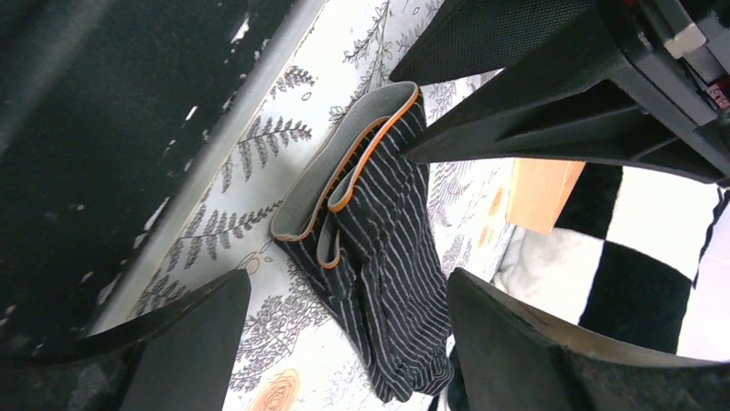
Along the gripper's pointing direction, the cloth near 351,228 lies ahead of the fingertips by 2.0 cm.
I need to move sideways to line up with the cloth near 351,228, and the move is 0.3 cm to the right.
